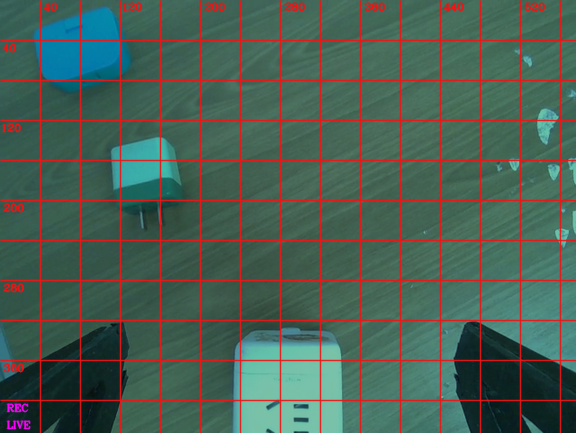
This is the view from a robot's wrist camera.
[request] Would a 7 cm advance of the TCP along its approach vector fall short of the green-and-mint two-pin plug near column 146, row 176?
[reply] yep
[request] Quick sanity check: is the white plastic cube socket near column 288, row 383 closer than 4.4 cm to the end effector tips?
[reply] nope
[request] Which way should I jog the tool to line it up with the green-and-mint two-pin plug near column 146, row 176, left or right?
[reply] The answer is left.
